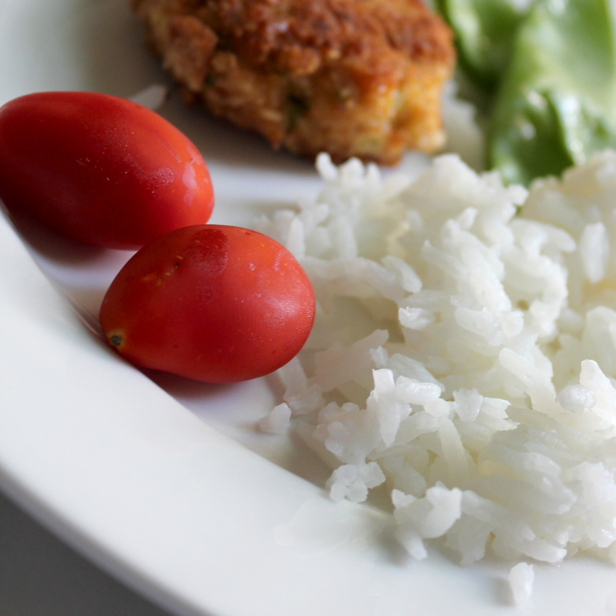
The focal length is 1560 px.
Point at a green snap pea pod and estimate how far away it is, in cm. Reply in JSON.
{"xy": [559, 84], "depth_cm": 34.2}
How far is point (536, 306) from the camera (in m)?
0.261
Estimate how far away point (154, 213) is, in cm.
24.6
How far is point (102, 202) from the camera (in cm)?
24.3
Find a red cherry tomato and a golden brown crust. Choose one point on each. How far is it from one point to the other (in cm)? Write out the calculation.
Red cherry tomato: pixel (209, 305), depth ≈ 23.2 cm
Golden brown crust: pixel (290, 27), depth ≈ 29.3 cm
Gap in the image plane ≈ 4.6 cm
Depth gap = 29.3 - 23.2 = 6.1 cm
Distance = sqrt(gap in the image plane^2 + depth gap^2) = sqrt(4.6^2 + 6.1^2) = 7.6 cm
